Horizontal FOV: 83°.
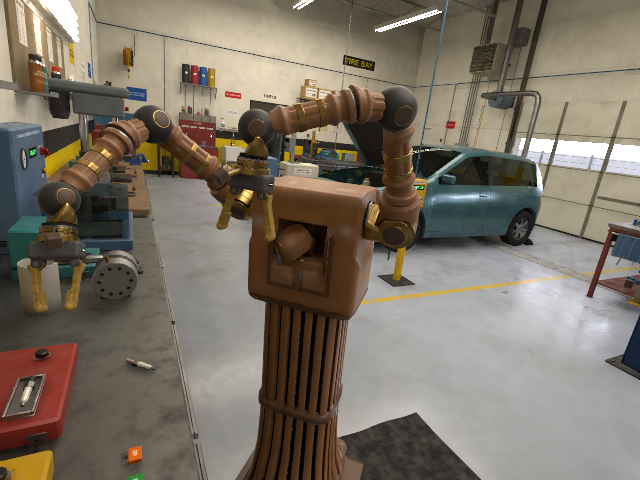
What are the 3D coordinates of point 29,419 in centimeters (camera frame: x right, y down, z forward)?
(-51.6, 31.9, 64.6)

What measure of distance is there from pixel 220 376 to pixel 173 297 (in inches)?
45.15

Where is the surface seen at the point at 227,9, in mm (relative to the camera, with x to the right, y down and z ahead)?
(-2243, -5589, 8829)

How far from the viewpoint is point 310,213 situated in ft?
3.152

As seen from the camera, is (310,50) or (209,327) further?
(310,50)

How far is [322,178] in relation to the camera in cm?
555.1

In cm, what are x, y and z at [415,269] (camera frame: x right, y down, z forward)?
(117.4, 36.3, 447.7)

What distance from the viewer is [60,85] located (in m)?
2.749

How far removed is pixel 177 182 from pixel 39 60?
6315 millimetres

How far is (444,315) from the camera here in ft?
10.971

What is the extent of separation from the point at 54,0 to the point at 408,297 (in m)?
3.981

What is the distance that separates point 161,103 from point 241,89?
2019mm

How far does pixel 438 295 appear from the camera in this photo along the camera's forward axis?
12.392ft

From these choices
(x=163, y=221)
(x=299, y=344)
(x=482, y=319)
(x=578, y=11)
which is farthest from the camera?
(x=578, y=11)

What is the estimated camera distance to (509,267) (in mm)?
4995

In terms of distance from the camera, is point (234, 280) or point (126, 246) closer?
point (126, 246)

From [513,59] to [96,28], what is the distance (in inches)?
372.91

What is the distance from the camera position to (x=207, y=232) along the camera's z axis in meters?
4.976

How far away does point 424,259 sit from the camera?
4.909m

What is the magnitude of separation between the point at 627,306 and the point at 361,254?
457.2 centimetres

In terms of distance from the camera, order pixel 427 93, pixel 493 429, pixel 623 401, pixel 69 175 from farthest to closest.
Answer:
1. pixel 427 93
2. pixel 623 401
3. pixel 493 429
4. pixel 69 175

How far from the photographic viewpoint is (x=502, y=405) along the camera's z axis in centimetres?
223.8

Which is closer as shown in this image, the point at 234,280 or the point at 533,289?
the point at 234,280
